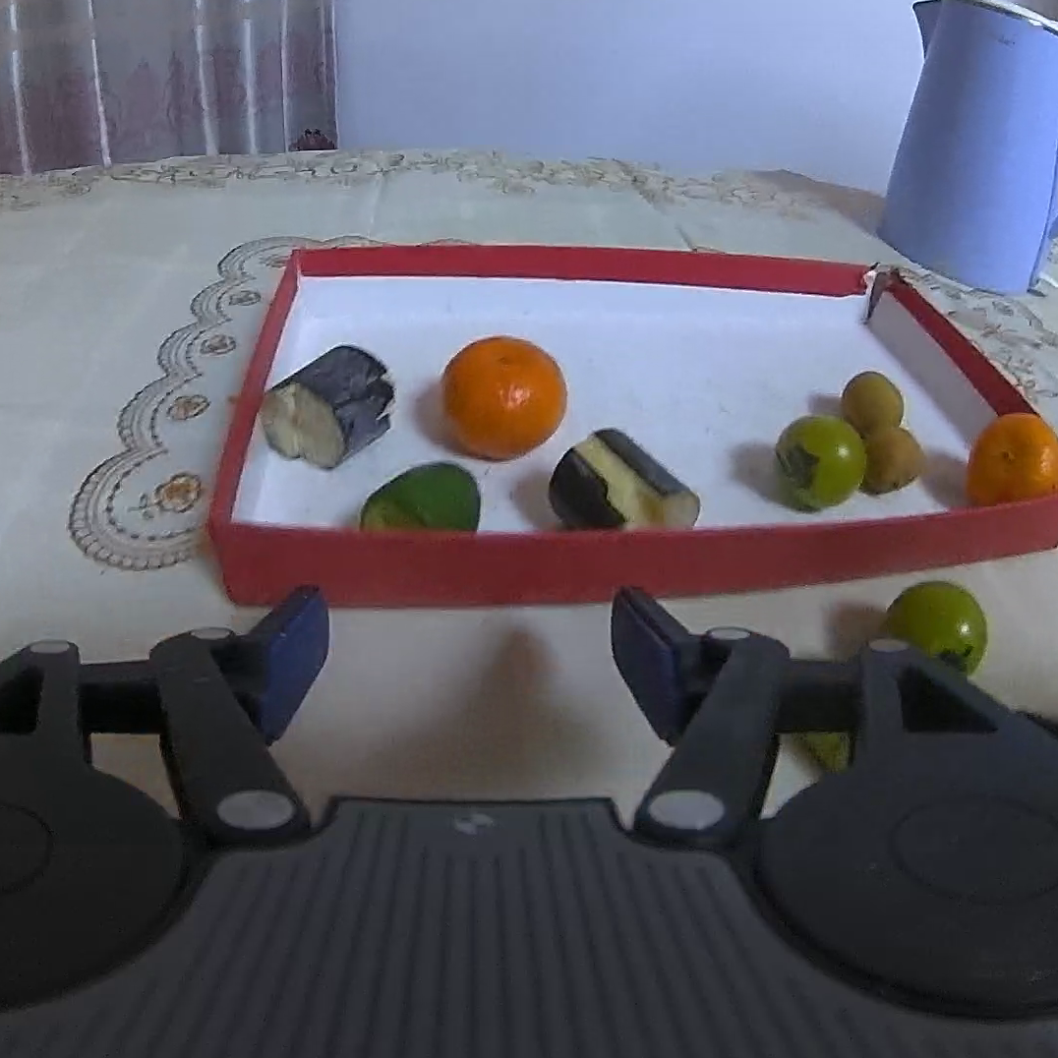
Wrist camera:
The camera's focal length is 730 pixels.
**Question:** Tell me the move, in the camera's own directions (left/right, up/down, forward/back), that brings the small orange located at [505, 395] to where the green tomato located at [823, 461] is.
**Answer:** right by 0.108 m, down by 0.022 m, back by 0.013 m

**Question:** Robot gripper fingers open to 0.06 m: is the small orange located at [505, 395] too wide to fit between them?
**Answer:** no

